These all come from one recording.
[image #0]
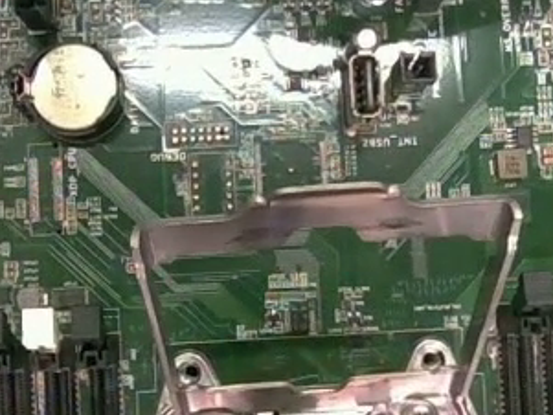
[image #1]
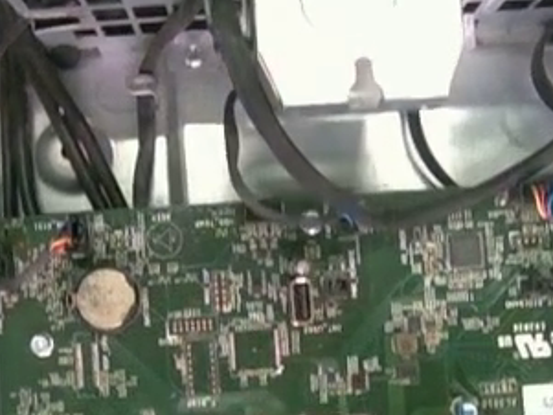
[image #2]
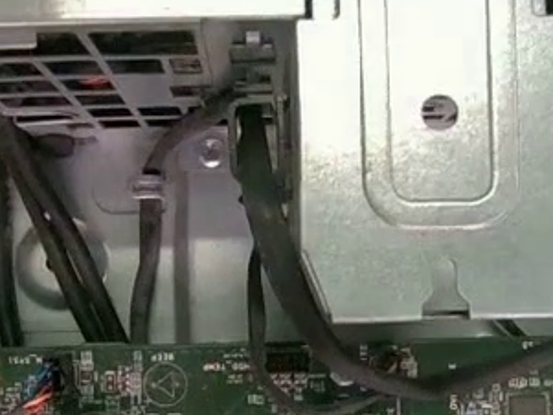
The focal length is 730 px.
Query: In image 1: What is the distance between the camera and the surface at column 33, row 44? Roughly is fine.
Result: About 26 cm from the camera.
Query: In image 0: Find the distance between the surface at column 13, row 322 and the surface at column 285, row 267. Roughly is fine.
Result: It comes to 6 cm.
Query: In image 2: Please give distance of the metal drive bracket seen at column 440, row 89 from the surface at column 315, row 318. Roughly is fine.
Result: About 5 cm apart.
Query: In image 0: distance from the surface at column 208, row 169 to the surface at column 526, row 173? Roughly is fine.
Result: Estimated: 7 cm.
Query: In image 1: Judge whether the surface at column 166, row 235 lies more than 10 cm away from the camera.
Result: Yep
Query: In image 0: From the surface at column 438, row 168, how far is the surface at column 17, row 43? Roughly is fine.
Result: It's about 10 cm.
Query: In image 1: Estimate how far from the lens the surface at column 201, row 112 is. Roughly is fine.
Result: It's roughly 27 cm from the lens.
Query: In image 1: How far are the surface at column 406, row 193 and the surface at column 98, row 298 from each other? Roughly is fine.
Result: Looks like 11 cm.
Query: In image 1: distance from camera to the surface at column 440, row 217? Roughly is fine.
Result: Around 25 cm.
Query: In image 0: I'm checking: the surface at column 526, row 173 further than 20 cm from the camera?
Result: Nope
